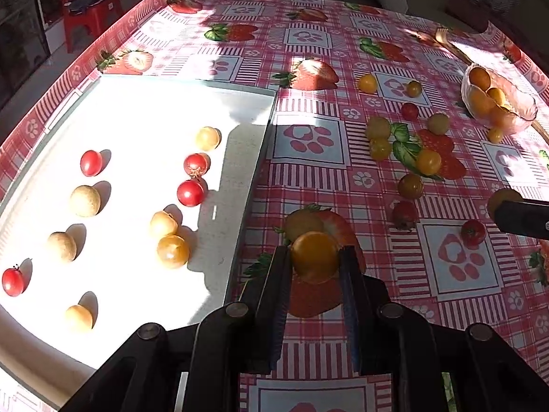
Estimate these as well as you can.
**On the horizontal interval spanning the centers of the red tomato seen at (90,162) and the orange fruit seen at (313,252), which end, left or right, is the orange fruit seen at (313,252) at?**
right

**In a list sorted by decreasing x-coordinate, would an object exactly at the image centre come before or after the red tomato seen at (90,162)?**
before

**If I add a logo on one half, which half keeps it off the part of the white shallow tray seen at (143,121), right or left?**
right

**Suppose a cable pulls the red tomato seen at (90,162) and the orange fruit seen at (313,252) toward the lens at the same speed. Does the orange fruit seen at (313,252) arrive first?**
yes

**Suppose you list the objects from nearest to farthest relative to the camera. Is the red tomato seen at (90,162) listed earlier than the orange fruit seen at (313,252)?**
no

